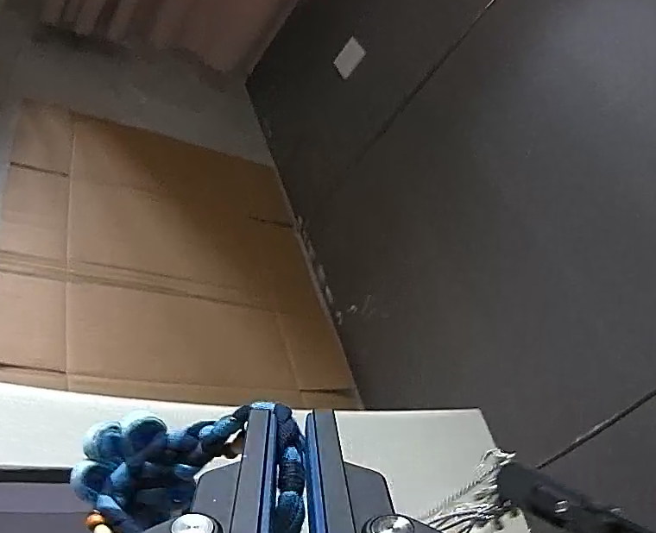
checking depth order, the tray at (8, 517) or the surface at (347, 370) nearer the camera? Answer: tray at (8, 517)
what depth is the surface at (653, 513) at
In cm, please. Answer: 56
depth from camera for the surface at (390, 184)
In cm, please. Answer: 107
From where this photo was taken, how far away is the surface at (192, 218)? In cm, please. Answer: 109
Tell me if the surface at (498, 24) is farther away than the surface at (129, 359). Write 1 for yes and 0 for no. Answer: 1
